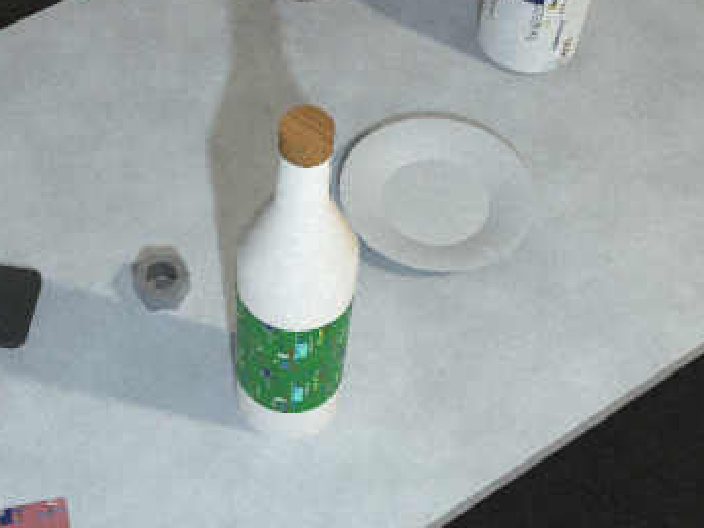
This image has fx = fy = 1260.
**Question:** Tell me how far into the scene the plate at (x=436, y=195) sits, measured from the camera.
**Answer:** 104.7 cm

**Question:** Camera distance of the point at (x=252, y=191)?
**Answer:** 104.0 cm

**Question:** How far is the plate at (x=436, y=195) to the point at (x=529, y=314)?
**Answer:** 12.7 cm

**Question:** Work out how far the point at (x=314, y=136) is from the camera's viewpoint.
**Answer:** 68.6 cm

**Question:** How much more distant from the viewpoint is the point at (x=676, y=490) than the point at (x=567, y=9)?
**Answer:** 66.3 cm

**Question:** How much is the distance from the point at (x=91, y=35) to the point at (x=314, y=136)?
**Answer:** 51.0 cm

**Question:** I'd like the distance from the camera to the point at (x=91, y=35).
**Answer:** 112.7 cm

